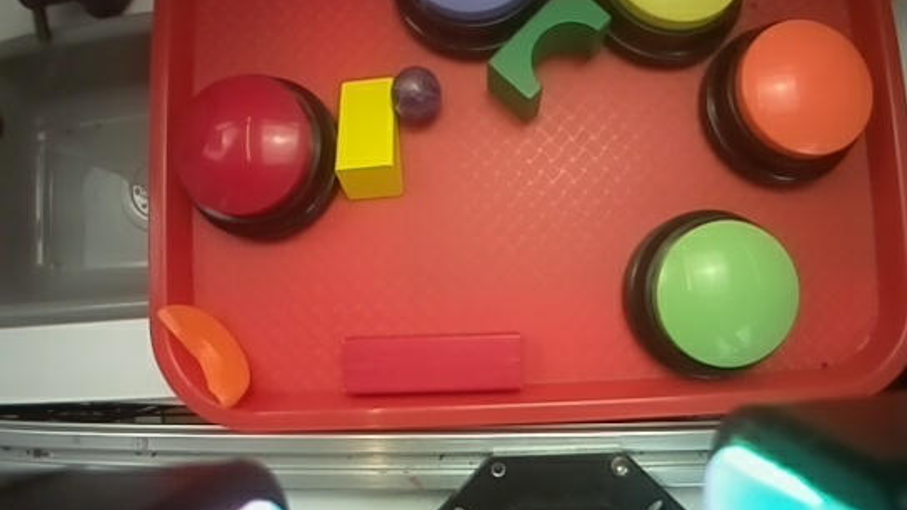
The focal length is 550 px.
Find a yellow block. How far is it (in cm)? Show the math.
Location: (369, 137)
Endpoints: (361, 80), (371, 198)
Size in pixels = √((371 − 361)² + (198 − 80)²) = 118 px
Real size ≈ 6.2 cm
Depth = focal length × real size ÷ size in pixels = 550 × 6.2 ÷ 118 = 28.9 cm
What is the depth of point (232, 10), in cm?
29.8
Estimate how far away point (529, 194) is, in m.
0.295
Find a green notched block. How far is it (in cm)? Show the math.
Location: (546, 47)
Endpoints: (500, 99), (594, 0)
Size in pixels = √((594 − 500)² + (99 − 0)²) = 137 px
Real size ≈ 6.7 cm
Depth = focal length × real size ÷ size in pixels = 550 × 6.7 ÷ 137 = 26.9 cm
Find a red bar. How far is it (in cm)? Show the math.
Location: (432, 364)
Endpoints: (342, 367), (520, 362)
Size in pixels = √((520 − 342)² + (367 − 362)²) = 178 px
Real size ≈ 9.1 cm
Depth = focal length × real size ÷ size in pixels = 550 × 9.1 ÷ 178 = 28.1 cm
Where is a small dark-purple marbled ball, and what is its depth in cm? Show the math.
Location: (415, 94)
Endpoints: (416, 67), (416, 125)
Size in pixels = 125 − 67 = 58 px
Real size ≈ 2.9 cm
Depth = focal length × real size ÷ size in pixels = 550 × 2.9 ÷ 58 = 27.5 cm
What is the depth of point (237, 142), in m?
0.267
